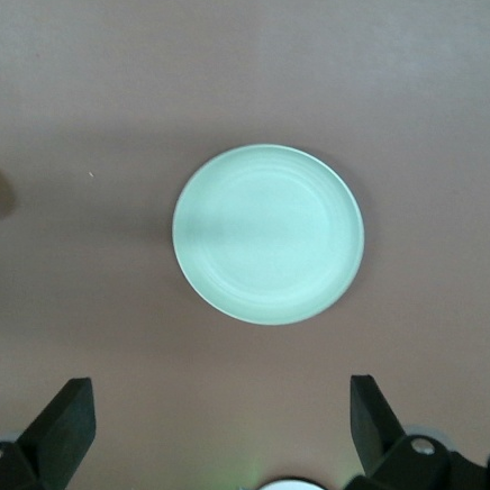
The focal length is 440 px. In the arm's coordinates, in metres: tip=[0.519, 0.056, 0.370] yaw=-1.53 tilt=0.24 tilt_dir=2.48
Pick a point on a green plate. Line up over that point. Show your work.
Green plate: at (269, 224)
Going straight down, the gripper lands at: (287, 184)
Gap right in the picture: about -0.021 m
Gap up in the picture: about -0.049 m
Picture right, in the arm's axes = (cos(yaw), sin(yaw)) = (cos(-1.53), sin(-1.53)) = (0.041, -0.999)
Picture up, in the arm's axes = (-sin(yaw), cos(yaw)) = (0.999, 0.041)
Move = gap right * picture right + gap up * picture up = -0.021 * (0.041, -0.999) + (-0.049) * (0.999, 0.041) = (-0.050, 0.019) m
Target = tip + move = (0.519, 0.056) + (-0.050, 0.019) = (0.469, 0.075) m
Distance to move = sqrt((-0.050)^2 + 0.019^2) = 0.053 m
Lined up to begin with (within 0.02 m)? 0.053 >= 0.02, so no
